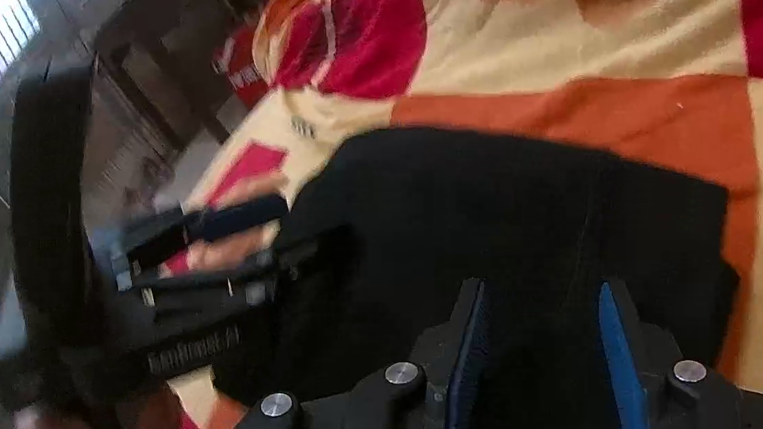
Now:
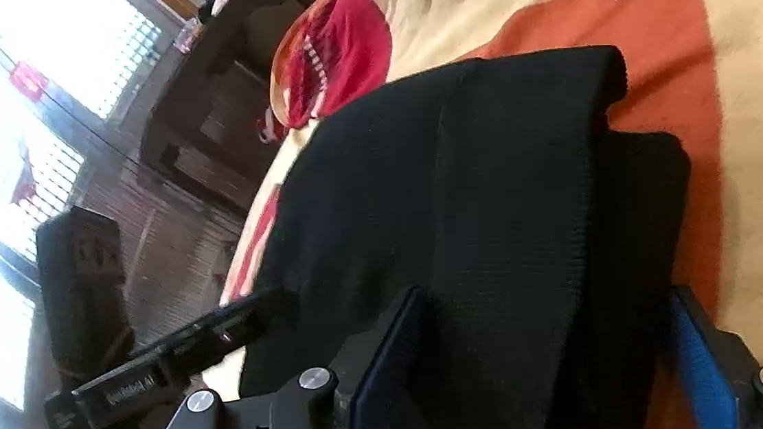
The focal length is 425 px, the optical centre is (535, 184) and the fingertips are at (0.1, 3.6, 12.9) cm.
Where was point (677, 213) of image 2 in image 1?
[724, 324]
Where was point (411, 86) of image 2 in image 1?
[535, 149]
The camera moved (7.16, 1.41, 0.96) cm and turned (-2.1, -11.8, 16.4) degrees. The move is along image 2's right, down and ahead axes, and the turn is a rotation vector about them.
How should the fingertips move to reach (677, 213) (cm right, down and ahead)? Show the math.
Same point in image 1: (724, 324)
Lens distortion: too large to triangulate
Estimated depth ≈ 12.4 cm
Right of the camera ≈ 4.3 cm
Down from the camera ≈ 0.9 cm
Offset = (right, down, depth) - fingertips = (4.3, 0.9, 12.4) - (0.1, 3.6, 12.9) = (4.2, -2.7, -0.5) cm
Between the fingers? no
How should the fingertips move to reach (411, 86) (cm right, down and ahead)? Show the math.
Same point in image 1: (535, 149)
Lens distortion: small
Corrected for the turn = (535, 149) rotated by (2.1, 11.8, -16.4) degrees = (610, 121)
Shift in x = 610 - 411 = 199 px
Pixels from centre = 610 - 535 = 75 px
Depth = (focal length × move right - pixels from centre × move ahead) / shift = (425 × 7.16 - 75 × 0.96) / 199 = (3043 - 72) / 199 = 2971 / 199 = 14.9 cm
Right of the camera ≈ -4.6 cm
Down from the camera ≈ -3.6 cm
Offset = (right, down, depth) - fingertips = (-4.6, -3.6, 14.9) - (0.1, 3.6, 12.9) = (-4.7, -7.2, 2.0) cm
Between the fingers? no
